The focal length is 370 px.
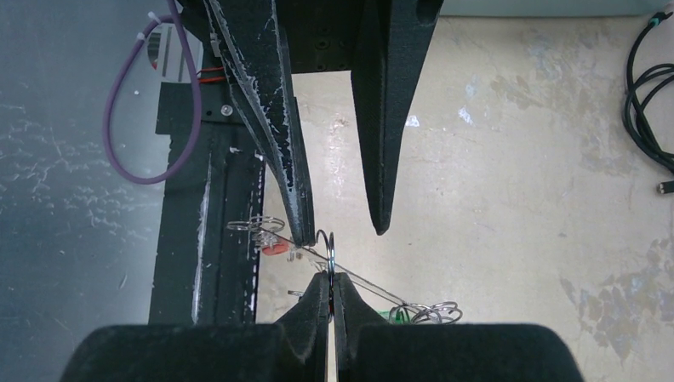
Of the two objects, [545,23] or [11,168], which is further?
[545,23]

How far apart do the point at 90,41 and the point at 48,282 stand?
28.5cm

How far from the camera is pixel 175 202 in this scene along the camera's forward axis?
41.6 cm

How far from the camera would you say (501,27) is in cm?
50.6

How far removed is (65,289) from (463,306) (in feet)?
1.444

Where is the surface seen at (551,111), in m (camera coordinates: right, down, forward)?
(0.284, -0.104, 0.487)

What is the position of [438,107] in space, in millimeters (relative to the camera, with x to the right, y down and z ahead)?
(130, -106, 474)

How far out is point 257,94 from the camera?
11.1 cm

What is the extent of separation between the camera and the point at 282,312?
1.341 feet

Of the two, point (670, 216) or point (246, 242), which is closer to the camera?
point (246, 242)

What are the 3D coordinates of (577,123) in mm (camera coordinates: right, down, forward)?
(318, -89, 487)

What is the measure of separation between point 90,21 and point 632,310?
75.0 cm

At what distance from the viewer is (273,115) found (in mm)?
115

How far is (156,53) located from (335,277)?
17.25 inches

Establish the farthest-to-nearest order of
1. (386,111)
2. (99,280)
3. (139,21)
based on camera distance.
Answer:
(139,21) → (99,280) → (386,111)

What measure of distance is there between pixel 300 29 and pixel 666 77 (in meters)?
0.603

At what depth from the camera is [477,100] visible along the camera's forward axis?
48.1 centimetres

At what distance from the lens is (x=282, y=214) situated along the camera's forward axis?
1.416ft

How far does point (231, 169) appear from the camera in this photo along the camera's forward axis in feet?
1.420

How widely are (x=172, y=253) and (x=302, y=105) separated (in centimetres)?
23.0

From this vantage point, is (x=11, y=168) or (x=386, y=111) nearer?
(x=386, y=111)

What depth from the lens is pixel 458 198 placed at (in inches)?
17.79

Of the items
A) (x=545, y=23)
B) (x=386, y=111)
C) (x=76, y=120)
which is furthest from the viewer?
(x=545, y=23)
